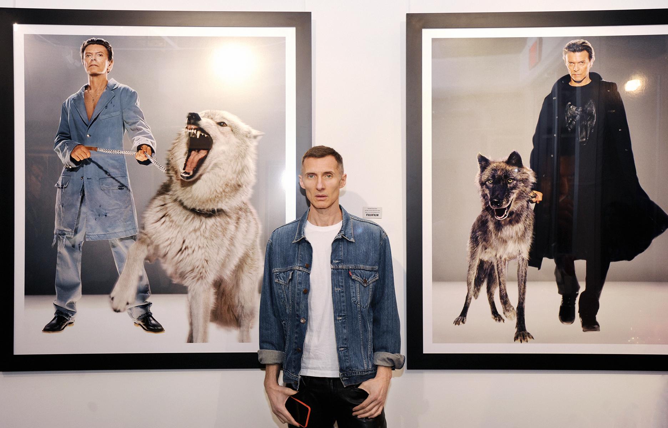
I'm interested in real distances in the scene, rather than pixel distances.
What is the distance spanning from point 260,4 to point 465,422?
2.30 meters

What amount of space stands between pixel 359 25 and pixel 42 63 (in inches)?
61.4

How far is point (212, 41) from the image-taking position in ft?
6.39

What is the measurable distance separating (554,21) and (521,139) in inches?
23.5

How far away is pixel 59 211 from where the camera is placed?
1.92 metres

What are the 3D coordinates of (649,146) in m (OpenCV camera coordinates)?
(1.53, -0.33, 1.93)

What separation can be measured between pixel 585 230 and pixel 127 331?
7.43 ft

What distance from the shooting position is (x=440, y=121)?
1.94m

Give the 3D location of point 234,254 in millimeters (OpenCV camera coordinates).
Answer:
(-479, 196, 1927)

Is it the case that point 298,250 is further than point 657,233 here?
No

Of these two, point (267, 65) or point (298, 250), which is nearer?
point (298, 250)

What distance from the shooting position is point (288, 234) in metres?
1.64

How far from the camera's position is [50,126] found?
6.36 ft

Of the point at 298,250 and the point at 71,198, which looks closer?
the point at 298,250

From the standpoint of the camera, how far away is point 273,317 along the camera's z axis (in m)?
1.62

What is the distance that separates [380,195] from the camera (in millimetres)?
1973

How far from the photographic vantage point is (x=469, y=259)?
1937mm

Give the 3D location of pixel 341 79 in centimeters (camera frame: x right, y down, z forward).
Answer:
(4, -67, 198)

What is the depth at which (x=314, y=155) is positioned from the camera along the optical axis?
1582 mm

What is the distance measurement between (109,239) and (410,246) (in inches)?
57.2

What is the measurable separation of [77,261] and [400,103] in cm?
175
